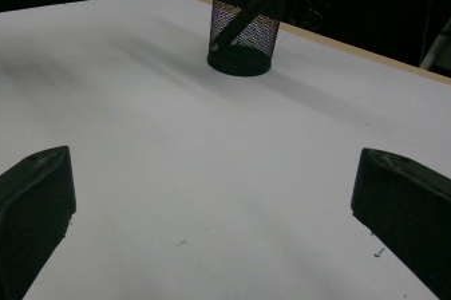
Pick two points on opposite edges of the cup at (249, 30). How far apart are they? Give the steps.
Real span: about 7.5 cm
Endpoints: (210, 27), (275, 33)
Span in the image = sqrt((275 - 210)^2 + (33 - 27)^2) = 65 px
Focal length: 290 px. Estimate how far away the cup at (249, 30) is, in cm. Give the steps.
Depth = focal length * real span / span in the image = 290 * 7.5 / 65 = 33.5 cm
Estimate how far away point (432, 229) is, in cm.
6.5
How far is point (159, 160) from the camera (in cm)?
23.4
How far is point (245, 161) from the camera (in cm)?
23.6
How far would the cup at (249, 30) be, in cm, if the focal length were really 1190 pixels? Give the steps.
Depth = focal length * real span / span in the image = 1190 * 7.5 / 65 = 137.3 cm
